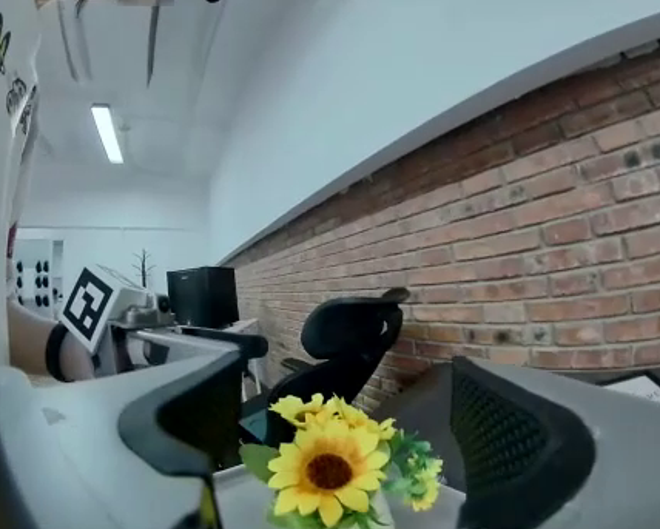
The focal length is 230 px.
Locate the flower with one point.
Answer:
(326,469)

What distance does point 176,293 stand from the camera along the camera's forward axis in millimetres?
1735

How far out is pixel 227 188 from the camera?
2.420 meters

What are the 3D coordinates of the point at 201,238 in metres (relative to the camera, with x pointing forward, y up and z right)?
(3.728, 0.422, -2.204)

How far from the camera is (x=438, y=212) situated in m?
0.641

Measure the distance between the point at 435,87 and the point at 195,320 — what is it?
6.561ft

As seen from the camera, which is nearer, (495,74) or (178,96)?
(495,74)

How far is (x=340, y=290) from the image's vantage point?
1069 millimetres

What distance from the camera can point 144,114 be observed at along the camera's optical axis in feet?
6.814

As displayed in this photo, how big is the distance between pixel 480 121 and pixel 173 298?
2.230 m

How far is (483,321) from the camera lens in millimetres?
549

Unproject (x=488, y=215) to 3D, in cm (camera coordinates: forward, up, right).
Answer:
(52.2, 12.3, 40.9)

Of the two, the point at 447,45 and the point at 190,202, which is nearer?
the point at 447,45

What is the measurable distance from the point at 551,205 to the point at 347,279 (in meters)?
0.779

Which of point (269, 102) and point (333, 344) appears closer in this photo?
point (333, 344)

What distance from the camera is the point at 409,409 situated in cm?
45.0

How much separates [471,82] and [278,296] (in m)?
1.608

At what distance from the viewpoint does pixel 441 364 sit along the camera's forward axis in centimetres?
63.9
